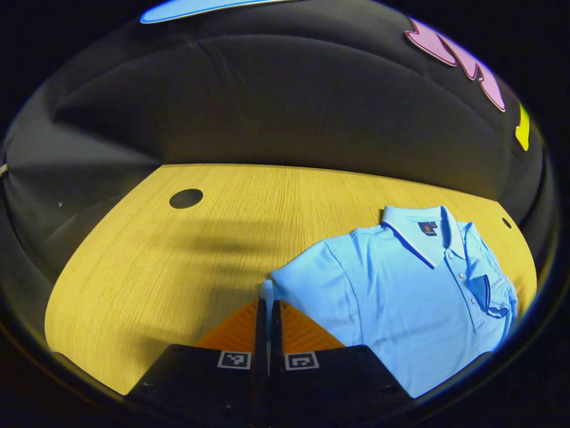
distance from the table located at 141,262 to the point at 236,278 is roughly 10.5 cm
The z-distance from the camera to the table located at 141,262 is 15.1 cm.
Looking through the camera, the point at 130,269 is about 13.9 cm away.
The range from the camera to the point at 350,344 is 11.2 cm.
